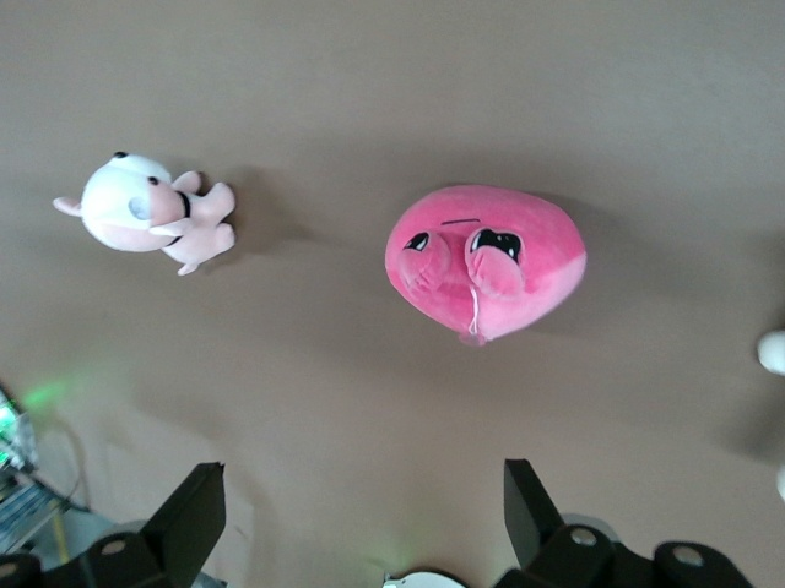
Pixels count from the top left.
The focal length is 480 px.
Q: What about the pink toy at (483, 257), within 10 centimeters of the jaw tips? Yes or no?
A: no
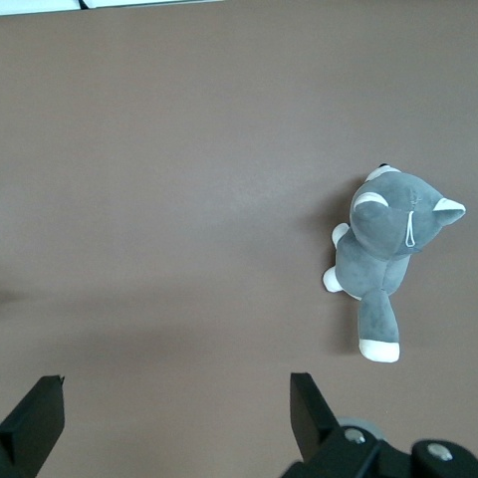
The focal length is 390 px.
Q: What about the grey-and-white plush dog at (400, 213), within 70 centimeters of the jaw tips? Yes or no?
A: yes
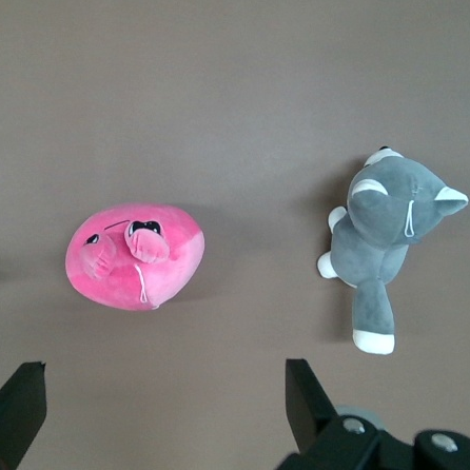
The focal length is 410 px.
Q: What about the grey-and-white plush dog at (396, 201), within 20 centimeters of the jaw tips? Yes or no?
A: no
